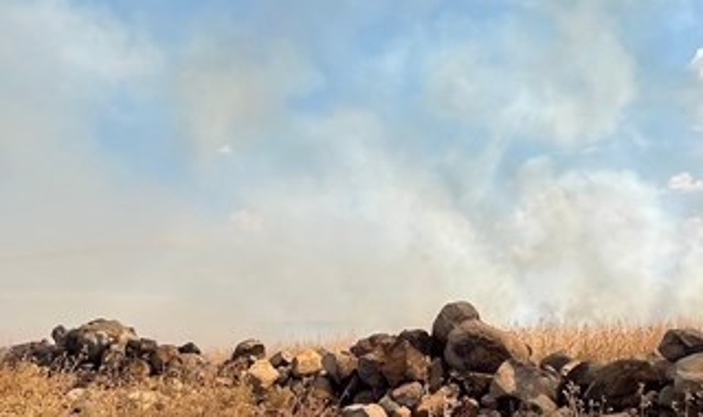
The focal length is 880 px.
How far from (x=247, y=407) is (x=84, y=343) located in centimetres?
952

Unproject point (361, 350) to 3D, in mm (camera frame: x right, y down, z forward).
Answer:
(201, 2392, 14643)

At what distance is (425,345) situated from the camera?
14047mm

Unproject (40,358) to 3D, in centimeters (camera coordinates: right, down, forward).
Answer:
(-734, 366, 2188)

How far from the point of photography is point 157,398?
12532 millimetres

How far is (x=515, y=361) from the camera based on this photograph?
12.5 meters

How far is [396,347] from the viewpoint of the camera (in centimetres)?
1374

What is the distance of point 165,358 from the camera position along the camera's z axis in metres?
17.9

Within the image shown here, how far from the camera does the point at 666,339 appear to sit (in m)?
11.5

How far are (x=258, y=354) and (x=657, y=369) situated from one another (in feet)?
28.2

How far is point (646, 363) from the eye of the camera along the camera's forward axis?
10.6 meters

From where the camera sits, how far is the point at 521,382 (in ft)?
38.5

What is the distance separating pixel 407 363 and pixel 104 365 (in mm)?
7791

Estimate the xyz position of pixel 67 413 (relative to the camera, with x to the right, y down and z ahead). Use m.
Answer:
(-3.96, 2.93, 12.83)

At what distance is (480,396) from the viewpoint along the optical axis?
12305 millimetres
